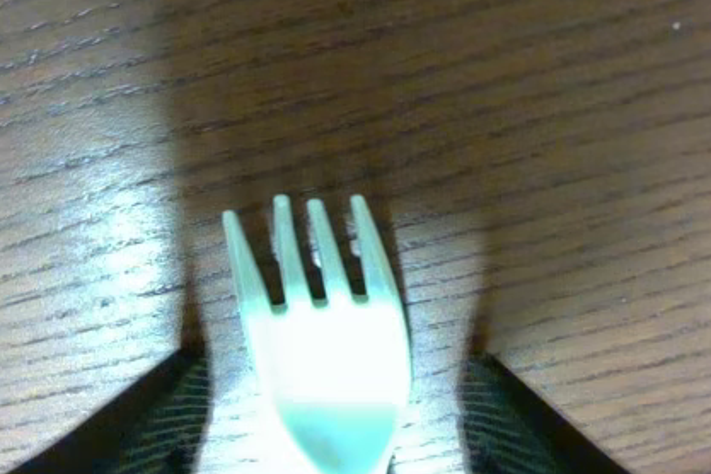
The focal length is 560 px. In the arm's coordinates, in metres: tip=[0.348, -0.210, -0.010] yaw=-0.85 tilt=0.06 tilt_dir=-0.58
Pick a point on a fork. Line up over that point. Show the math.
Fork: at (328, 345)
Where the gripper would land: (331, 393)
Gap right in the image ≈ 0.000 m
Gap up in the image ≈ 0.011 m
Image right, in the arm's axes = (cos(yaw), sin(yaw)) = (cos(-0.85), sin(-0.85)) = (0.660, -0.751)
Image up, in the arm's axes = (-sin(yaw), cos(yaw)) = (0.751, 0.660)
Move = gap right * image right + gap up * image up = 0.000 * (0.660, -0.751) + 0.011 * (0.751, 0.660) = (0.008, 0.007) m
Goal = tip + move = (0.348, -0.210) + (0.008, 0.007) = (0.356, -0.203) m
Distance to move = sqrt(0.008^2 + 0.007^2) = 0.011 m
Lined up before moving (within 0.02 m)? 0.011 < 0.02, so yes
